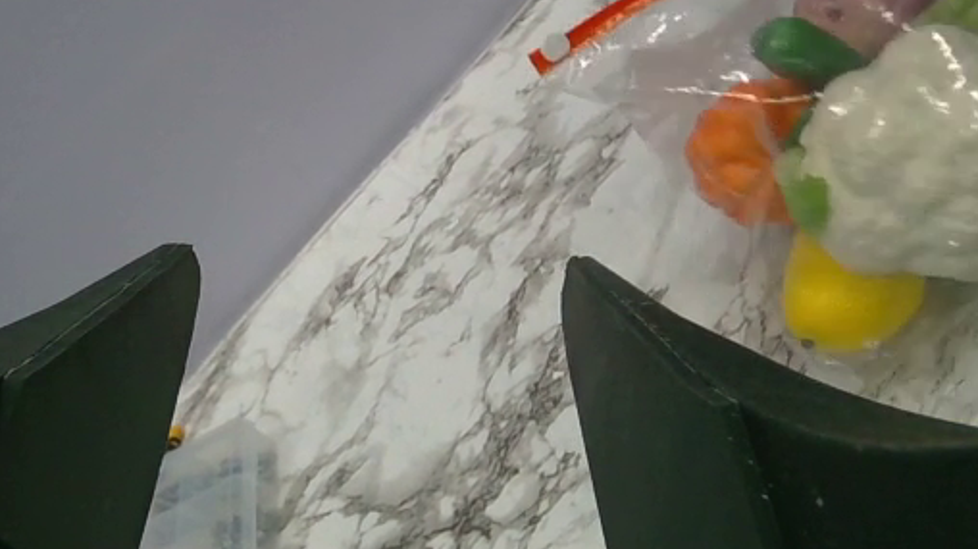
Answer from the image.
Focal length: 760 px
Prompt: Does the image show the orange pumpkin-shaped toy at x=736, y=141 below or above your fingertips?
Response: above

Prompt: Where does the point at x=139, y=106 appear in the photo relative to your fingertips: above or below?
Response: above

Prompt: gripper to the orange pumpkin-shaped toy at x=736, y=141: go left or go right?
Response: right

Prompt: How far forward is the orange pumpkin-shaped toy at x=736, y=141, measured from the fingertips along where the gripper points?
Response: 0.188 m

